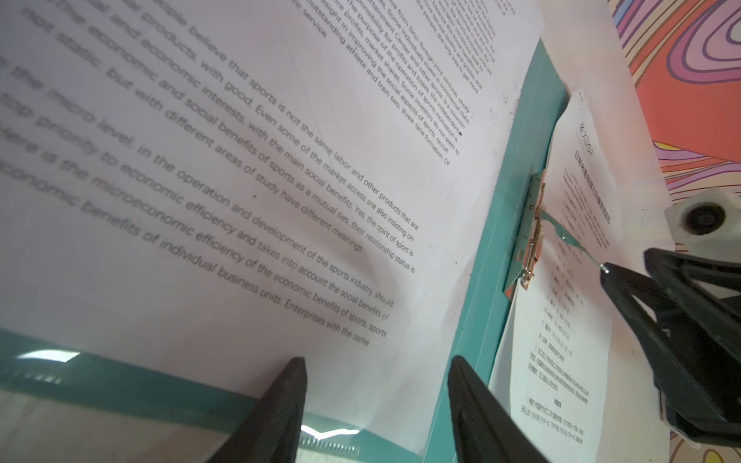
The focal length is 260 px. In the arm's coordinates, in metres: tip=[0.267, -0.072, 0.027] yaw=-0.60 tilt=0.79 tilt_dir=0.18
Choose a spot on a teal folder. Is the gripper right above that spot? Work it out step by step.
Teal folder: at (98, 383)
Where the gripper would land: (346, 360)
Offset right in the picture ≈ -0.073 m
Offset up in the picture ≈ 0.012 m (measured parallel to the ground, though from here the point appears below the landing spot)
Picture right, in the arm's axes = (cos(yaw), sin(yaw)) = (cos(-0.60), sin(-0.60)) = (0.825, -0.565)
Picture up, in the arm's axes = (-sin(yaw), cos(yaw)) = (0.565, 0.825)
Move = offset right × picture right + offset up × picture up = -0.073 × (0.825, -0.565) + 0.012 × (0.565, 0.825) = (-0.053, 0.051) m
New position = tip + move = (0.267, -0.072) + (-0.053, 0.051) = (0.214, -0.021) m
Distance to move = √((-0.053)² + 0.051²) = 0.074 m
Lined up (within 0.02 m)? 0.074 ≥ 0.02, so no
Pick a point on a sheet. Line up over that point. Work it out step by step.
Sheet: at (251, 158)
Where the gripper would land: (346, 360)
Offset right in the picture ≈ -0.038 m
Offset up in the picture ≈ 0.073 m
Picture right, in the arm's axes = (cos(yaw), sin(yaw)) = (cos(-0.60), sin(-0.60)) = (0.825, -0.565)
Picture up, in the arm's axes = (-sin(yaw), cos(yaw)) = (0.565, 0.825)
Move = offset right × picture right + offset up × picture up = -0.038 × (0.825, -0.565) + 0.073 × (0.565, 0.825) = (0.010, 0.082) m
New position = tip + move = (0.267, -0.072) + (0.010, 0.082) = (0.277, 0.010) m
Distance to move = √(0.010² + 0.082²) = 0.083 m
Lined up already (within 0.02 m)? 0.083 ≥ 0.02, so no
